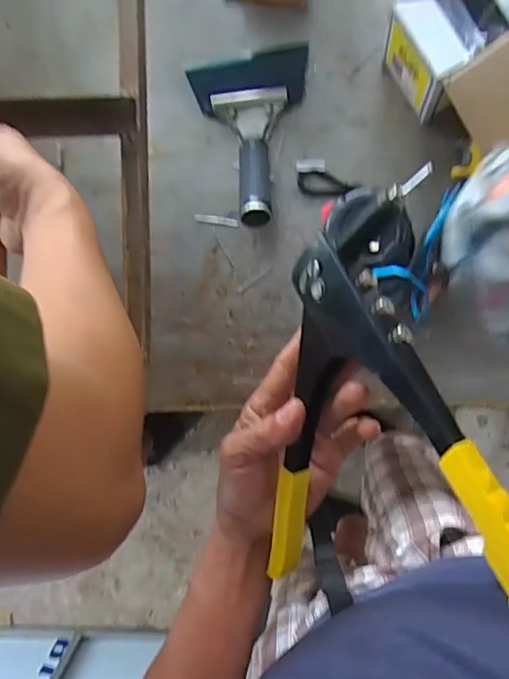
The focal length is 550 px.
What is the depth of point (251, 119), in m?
0.515
